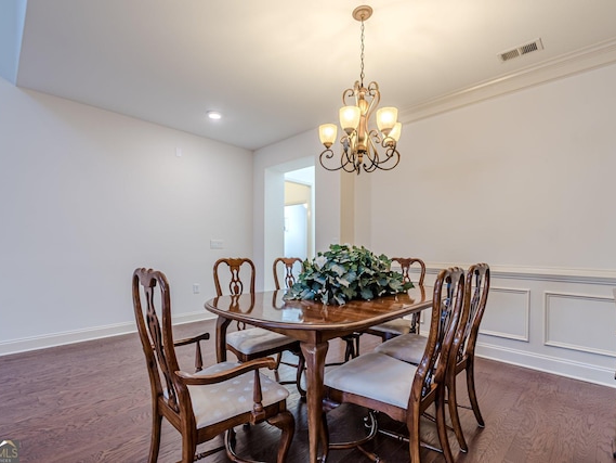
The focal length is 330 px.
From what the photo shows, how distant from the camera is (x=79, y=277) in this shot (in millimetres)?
3490

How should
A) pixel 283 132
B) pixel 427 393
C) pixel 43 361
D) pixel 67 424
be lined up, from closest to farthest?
pixel 427 393
pixel 67 424
pixel 43 361
pixel 283 132

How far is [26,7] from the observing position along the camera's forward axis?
2064 mm

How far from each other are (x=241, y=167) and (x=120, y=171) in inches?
71.2

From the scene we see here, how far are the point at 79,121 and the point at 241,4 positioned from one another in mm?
2556

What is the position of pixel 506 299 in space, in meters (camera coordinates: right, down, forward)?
(1.83, 0.63, 3.08)

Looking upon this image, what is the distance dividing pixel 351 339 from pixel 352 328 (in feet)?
3.91

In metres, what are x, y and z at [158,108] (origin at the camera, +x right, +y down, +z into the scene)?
(-1.72, -1.40, 3.67)

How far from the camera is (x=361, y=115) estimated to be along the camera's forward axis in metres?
2.29

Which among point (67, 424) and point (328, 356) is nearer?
point (67, 424)

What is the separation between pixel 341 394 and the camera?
60.1 inches

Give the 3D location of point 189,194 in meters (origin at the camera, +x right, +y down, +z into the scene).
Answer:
(-1.65, -0.51, 4.49)

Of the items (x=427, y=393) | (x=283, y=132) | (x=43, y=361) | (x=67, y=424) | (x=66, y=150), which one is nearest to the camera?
(x=427, y=393)

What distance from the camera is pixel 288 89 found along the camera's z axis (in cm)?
323

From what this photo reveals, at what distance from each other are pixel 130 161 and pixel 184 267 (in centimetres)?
152

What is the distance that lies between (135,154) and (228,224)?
1.61 metres

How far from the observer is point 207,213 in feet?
15.4

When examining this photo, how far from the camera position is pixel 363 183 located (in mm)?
4212

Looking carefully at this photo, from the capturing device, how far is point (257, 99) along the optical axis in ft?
11.3

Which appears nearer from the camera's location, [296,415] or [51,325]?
[296,415]

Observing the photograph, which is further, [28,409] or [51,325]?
[51,325]

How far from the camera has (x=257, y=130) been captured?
4.39m

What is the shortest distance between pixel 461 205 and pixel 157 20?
311cm
